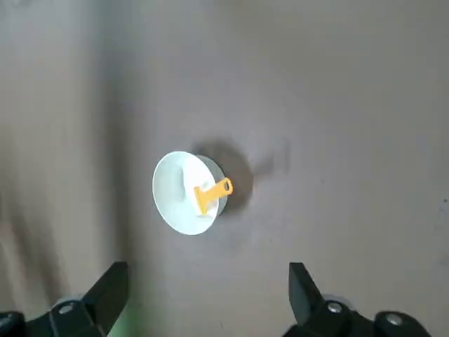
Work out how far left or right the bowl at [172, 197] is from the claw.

Looks like 7.5 centimetres to the left.

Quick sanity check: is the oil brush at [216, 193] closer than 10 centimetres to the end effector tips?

No.

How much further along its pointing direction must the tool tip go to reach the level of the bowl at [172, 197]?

Estimated 26.7 centimetres.

